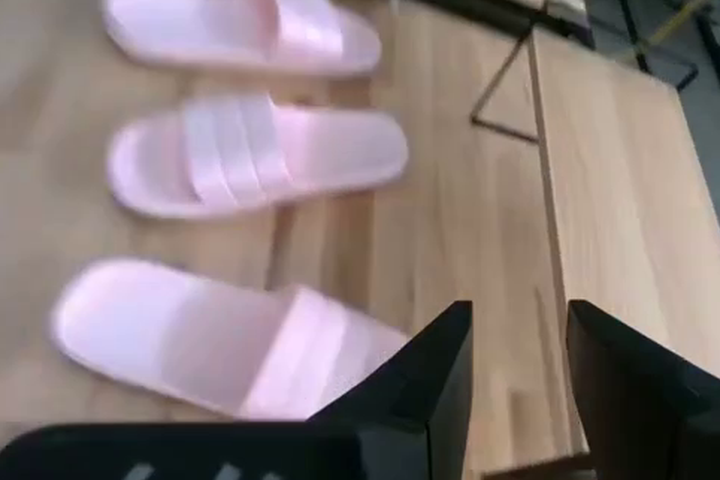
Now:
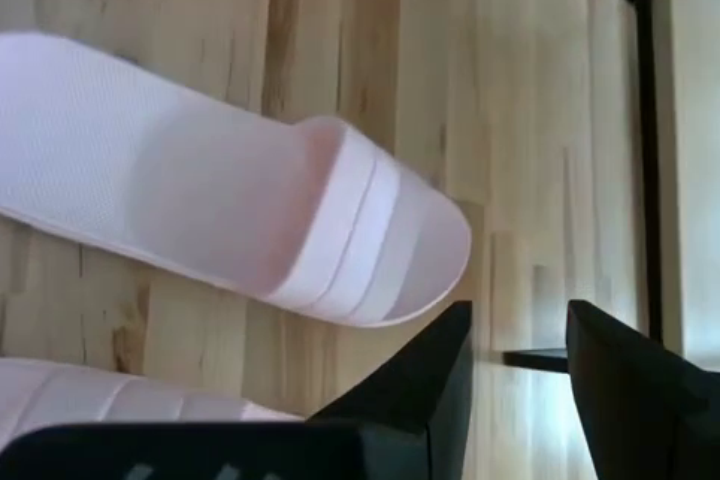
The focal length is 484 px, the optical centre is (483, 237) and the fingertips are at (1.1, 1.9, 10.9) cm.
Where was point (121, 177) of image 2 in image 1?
[160, 339]
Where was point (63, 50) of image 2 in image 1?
[142, 267]
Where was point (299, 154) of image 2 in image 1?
[274, 310]
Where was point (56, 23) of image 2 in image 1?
[145, 250]
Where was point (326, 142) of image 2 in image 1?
[287, 299]
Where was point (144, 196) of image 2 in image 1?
[174, 351]
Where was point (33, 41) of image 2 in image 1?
[124, 265]
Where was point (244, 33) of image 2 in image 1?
[255, 241]
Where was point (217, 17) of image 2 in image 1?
[239, 234]
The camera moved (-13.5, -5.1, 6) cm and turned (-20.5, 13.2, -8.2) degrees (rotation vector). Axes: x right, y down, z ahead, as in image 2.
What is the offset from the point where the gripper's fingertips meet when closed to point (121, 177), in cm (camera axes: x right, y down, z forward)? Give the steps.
Same point in image 1: (160, 339)
Lens distortion: small
With the camera's turn undone = (160, 339) rotated by (20.5, -13.2, 8.2) degrees = (-39, 99)
Parallax in x = -39 - 121 = -160 px
Pixels from centre = -39 - 483 = -522 px
Depth = (focal length * move right - pixels from centre * move ahead) / parallax = (484 * (-13.5) - (-522) * 6) / (-160) = (-6534 - (-3132)) / (-160) = -3402 / (-160) = 21.3 cm
Right of the camera ≈ -16.2 cm
Down from the camera ≈ -2.7 cm
Offset = (right, down, depth) - fingertips = (-16.2, -2.7, 21.3) - (1.1, 1.9, 10.9) = (-17.3, -4.6, 10.4) cm
Would the fingertips close on that exact spot? no
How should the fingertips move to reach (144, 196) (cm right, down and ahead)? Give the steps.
Same point in image 1: (174, 351)
Lens distortion: small
With the camera's turn undone = (174, 351) rotated by (20.5, -13.2, 8.2) degrees = (-15, 117)
Parallax in x = -15 - 144 = -159 px
Pixels from centre = -15 - 483 = -498 px
Depth = (focal length * move right - pixels from centre * move ahead) / parallax = (484 * (-13.5) - (-498) * 6) / (-159) = (-6534 - (-2988)) / (-159) = -3546 / (-159) = 22.3 cm
Right of the camera ≈ -15.8 cm
Down from the camera ≈ -1.9 cm
Offset = (right, down, depth) - fingertips = (-15.8, -1.9, 22.3) - (1.1, 1.9, 10.9) = (-16.9, -3.8, 11.4) cm
Would the fingertips close on that exact spot? no
